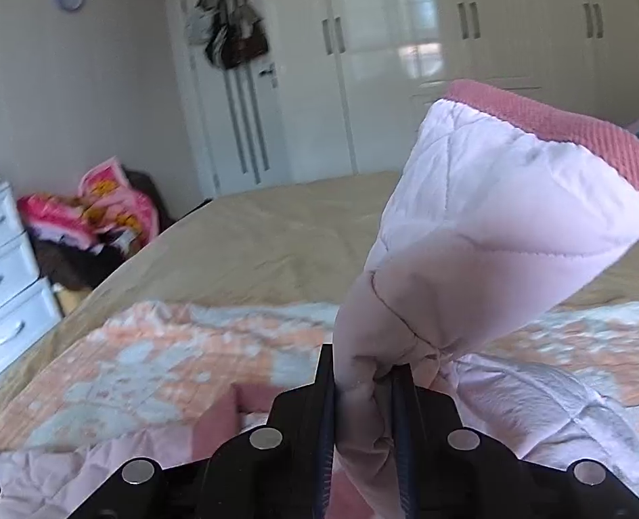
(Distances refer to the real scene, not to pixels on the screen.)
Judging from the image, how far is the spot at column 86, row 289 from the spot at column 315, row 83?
1.72m
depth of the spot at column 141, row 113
2.65m
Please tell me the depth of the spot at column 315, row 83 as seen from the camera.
2.36m
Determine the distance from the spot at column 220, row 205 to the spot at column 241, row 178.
1.84m
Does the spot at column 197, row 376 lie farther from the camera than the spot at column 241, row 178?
nope
